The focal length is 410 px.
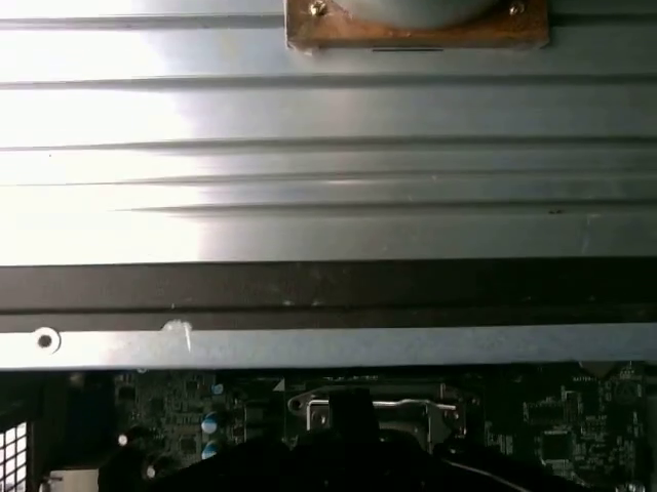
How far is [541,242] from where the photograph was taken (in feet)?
0.810

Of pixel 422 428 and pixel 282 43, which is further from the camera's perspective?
pixel 282 43

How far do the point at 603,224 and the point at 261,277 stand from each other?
255 millimetres

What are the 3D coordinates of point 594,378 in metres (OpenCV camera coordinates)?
(0.146, 0.070, 0.219)

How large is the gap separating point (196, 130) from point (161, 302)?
0.200 metres

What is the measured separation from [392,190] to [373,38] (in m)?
0.092

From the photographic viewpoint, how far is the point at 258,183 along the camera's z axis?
246mm

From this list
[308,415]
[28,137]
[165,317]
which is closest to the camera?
[165,317]

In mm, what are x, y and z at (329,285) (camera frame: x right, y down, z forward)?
(0, 6, 70)

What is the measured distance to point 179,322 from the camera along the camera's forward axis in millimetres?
70

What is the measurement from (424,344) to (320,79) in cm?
21.6

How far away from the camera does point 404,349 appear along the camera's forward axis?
0.232ft

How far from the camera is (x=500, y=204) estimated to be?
9.81 inches

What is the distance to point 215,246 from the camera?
0.801ft

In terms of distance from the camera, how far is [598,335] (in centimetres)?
7.1

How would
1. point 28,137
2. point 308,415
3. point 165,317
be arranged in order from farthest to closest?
point 28,137 > point 308,415 > point 165,317

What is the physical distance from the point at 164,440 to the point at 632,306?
8.66 inches

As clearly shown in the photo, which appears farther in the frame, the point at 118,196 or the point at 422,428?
the point at 118,196

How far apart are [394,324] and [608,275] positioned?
0.039m

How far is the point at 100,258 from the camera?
24.2cm

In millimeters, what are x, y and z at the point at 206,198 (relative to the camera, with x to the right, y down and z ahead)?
(-72, -31, 245)

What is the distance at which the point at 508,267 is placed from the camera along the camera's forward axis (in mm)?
71
